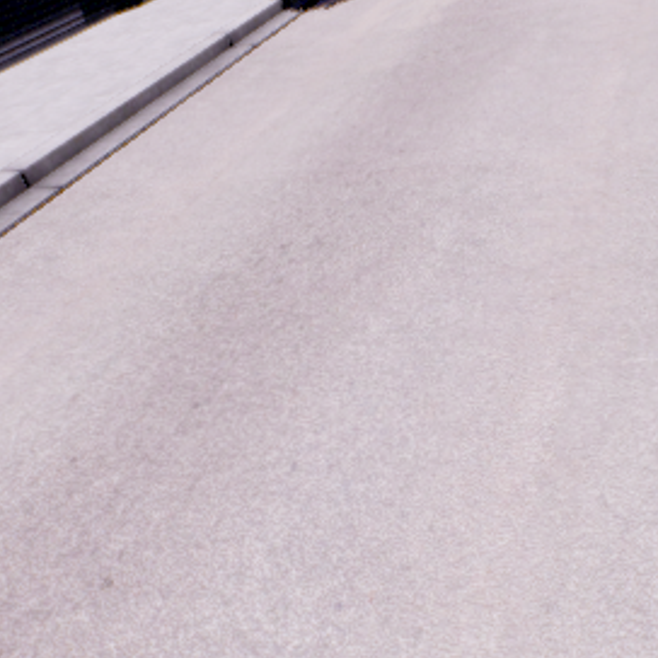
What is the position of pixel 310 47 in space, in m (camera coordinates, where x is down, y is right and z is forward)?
(-4.05, -0.21, 11.64)

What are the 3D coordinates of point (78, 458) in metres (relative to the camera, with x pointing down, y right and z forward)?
(0.76, -1.40, 4.49)

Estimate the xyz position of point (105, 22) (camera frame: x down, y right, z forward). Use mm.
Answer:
(-5919, -4301, 16032)

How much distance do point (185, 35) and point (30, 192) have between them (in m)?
5.61

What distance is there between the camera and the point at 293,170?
24.8ft

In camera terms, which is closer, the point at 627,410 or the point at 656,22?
the point at 627,410

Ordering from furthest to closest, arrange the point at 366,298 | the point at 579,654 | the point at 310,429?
the point at 366,298
the point at 310,429
the point at 579,654

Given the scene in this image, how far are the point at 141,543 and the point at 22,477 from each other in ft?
3.55

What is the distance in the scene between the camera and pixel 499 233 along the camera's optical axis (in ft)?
18.2

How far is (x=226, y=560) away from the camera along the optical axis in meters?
3.54

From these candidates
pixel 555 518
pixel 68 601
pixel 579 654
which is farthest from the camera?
pixel 68 601

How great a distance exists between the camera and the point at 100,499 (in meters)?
4.13

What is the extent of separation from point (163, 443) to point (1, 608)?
3.81 feet

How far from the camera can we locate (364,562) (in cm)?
332

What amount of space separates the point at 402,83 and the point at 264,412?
19.2ft

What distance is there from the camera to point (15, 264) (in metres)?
7.19

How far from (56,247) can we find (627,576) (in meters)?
5.93

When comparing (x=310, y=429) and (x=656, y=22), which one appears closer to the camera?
(x=310, y=429)

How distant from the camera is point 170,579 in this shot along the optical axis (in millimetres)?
3526

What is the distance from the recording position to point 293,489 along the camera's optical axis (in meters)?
3.82

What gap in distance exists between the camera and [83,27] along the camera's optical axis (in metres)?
15.7

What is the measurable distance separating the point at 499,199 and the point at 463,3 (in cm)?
698

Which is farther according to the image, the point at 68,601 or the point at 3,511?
the point at 3,511
